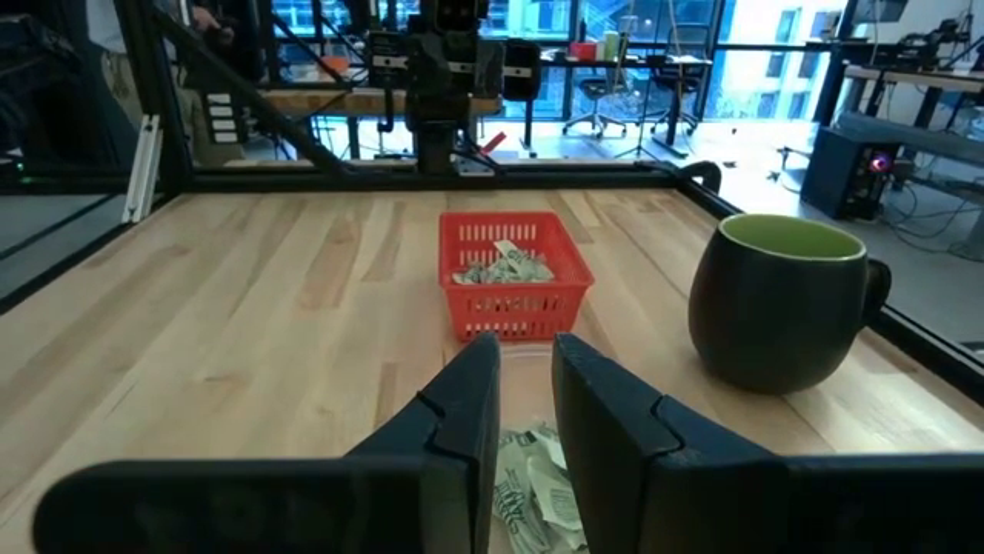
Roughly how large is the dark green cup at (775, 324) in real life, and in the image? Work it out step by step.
Physical size ≈ 12.3 cm
Endpoints: (750, 388), (816, 222)
Apparent size = √((816 − 750)² + (388 − 222)²) = 179 px
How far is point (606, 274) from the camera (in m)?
0.500
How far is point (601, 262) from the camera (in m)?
0.526
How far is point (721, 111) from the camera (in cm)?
427.6
